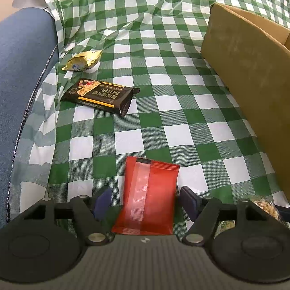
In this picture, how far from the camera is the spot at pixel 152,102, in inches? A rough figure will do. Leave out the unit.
9

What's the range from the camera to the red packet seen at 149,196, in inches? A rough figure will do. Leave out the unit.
6

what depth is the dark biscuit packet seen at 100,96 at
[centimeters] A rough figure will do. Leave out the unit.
21

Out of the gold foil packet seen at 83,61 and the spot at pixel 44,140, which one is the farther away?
gold foil packet seen at 83,61

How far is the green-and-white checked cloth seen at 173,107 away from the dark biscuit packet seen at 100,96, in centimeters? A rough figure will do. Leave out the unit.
10

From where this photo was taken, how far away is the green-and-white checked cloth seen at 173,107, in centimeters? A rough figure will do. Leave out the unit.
23

